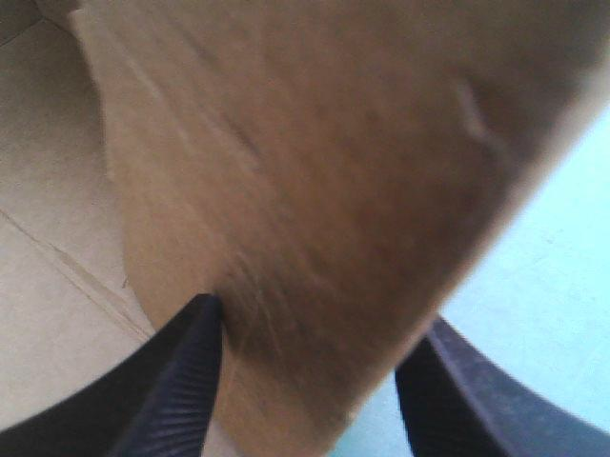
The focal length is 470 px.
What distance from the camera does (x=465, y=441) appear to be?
0.074 meters

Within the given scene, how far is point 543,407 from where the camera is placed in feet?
0.242

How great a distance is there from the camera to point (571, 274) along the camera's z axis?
0.730 ft

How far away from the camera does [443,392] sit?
86mm

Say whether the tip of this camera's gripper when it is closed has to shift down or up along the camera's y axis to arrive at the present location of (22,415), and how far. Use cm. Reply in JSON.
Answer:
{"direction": "down", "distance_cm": 4.7}

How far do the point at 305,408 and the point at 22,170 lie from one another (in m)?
0.184

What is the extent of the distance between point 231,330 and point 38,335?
0.363 feet

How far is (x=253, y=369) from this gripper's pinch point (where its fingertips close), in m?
0.021

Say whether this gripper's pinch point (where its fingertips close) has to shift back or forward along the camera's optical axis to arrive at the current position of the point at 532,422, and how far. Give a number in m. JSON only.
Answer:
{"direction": "back", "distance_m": 0.054}

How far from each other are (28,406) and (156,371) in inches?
5.31

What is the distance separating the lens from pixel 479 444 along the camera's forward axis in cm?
6.9

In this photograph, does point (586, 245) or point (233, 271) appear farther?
point (586, 245)

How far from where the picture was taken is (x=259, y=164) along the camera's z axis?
88 mm

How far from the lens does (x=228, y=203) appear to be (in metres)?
0.101

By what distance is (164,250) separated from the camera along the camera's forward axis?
146 millimetres

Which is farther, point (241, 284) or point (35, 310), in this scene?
point (35, 310)

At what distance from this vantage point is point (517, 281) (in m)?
0.219

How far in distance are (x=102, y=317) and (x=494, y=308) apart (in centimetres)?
16.9

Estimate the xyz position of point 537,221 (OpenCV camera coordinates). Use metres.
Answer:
(0.115, 0.007, 0.234)

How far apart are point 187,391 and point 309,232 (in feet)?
0.128

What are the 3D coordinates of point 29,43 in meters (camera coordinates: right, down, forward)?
(-0.152, -0.090, 0.262)

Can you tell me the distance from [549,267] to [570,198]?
42 mm

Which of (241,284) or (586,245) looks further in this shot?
(586,245)

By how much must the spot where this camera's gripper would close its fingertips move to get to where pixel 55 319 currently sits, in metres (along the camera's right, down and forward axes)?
(-0.104, 0.014, 0.073)

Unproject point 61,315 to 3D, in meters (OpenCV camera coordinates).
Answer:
(-0.100, 0.045, 0.196)
